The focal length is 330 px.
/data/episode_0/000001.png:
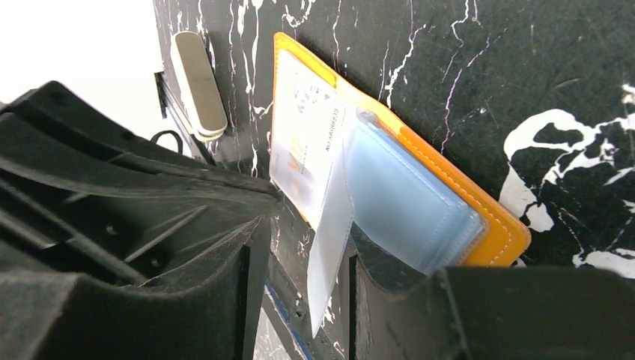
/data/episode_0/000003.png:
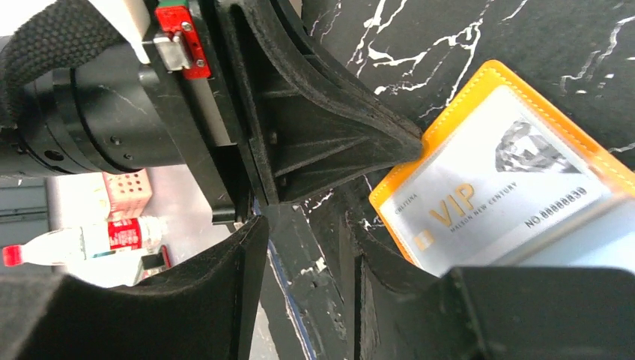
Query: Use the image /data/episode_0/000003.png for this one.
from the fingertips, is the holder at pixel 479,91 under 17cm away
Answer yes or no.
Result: Yes
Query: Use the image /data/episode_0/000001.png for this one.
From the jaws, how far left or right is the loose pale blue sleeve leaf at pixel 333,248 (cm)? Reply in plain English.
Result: To be in line with the loose pale blue sleeve leaf at pixel 333,248, the fingertips should slide 1.6cm right.
